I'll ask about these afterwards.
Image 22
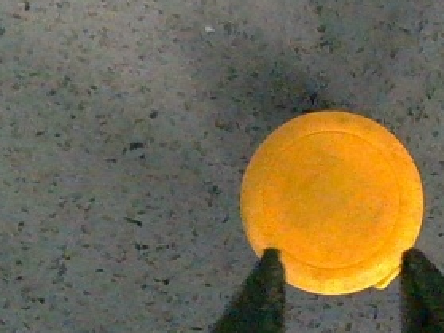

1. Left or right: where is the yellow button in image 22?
right
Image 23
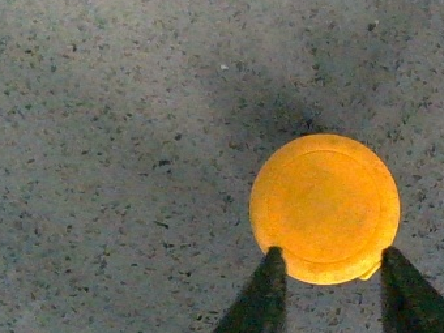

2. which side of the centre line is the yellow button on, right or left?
right
